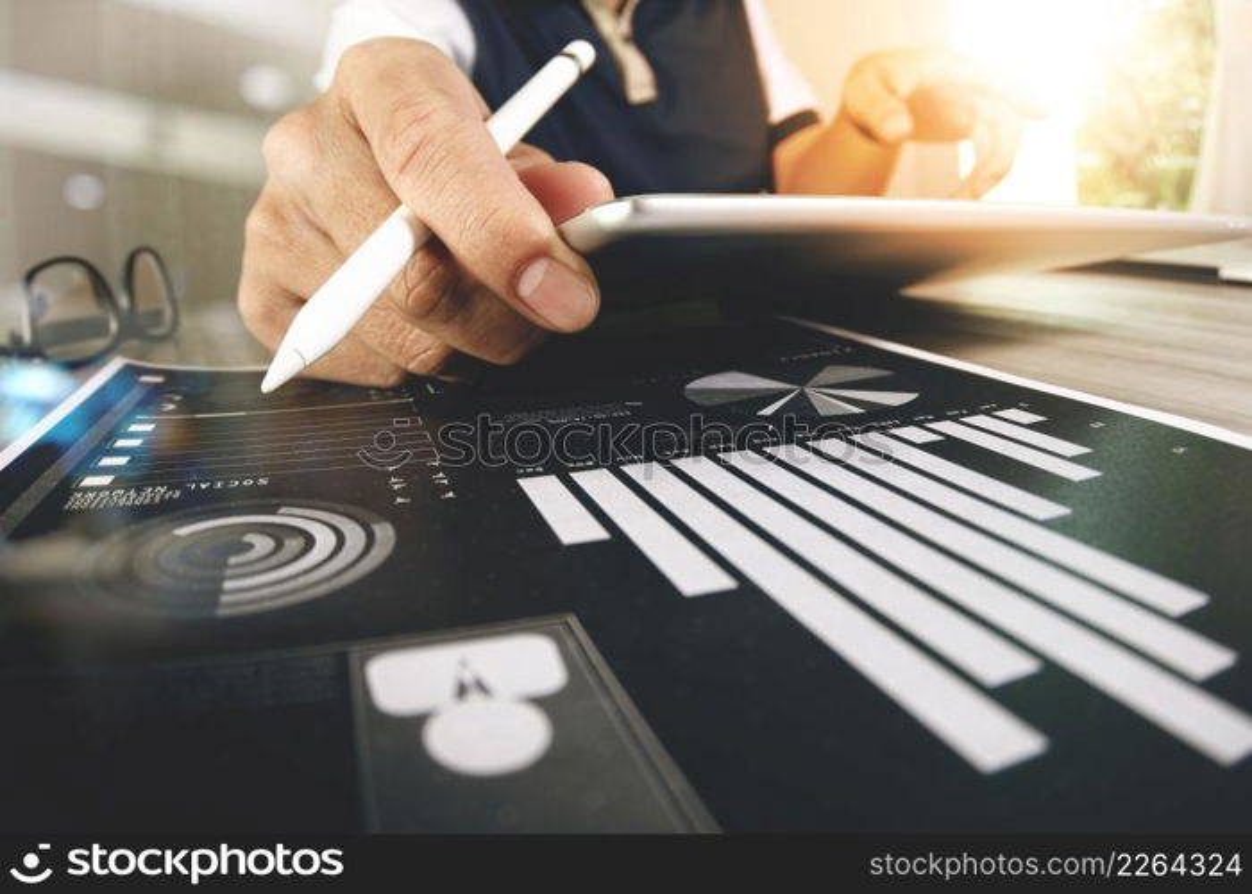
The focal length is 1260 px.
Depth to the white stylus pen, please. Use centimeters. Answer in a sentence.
The depth of the white stylus pen is 39.7 cm.
